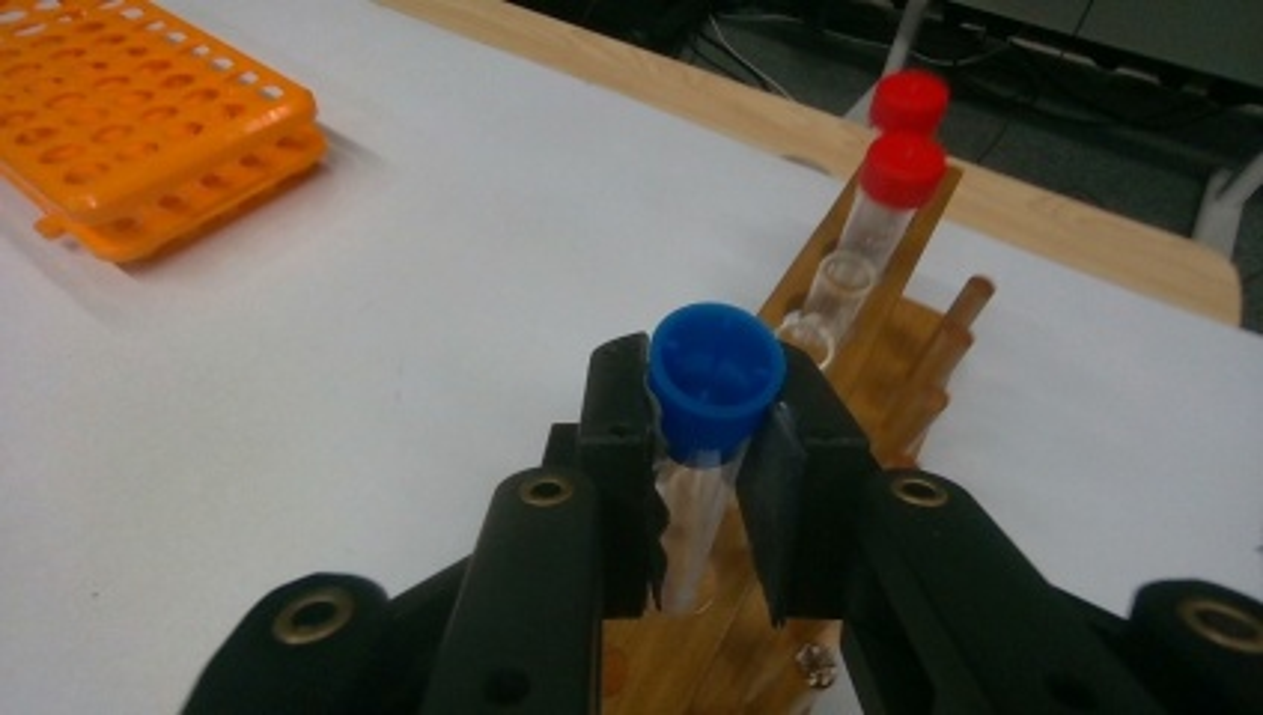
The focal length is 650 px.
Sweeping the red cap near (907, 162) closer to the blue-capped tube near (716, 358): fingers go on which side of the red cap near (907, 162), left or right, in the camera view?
Right.
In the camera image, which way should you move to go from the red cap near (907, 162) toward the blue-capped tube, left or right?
Left.
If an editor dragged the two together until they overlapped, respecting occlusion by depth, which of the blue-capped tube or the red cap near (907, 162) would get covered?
The red cap.
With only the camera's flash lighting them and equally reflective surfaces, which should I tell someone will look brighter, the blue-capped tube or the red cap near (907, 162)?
The blue-capped tube.
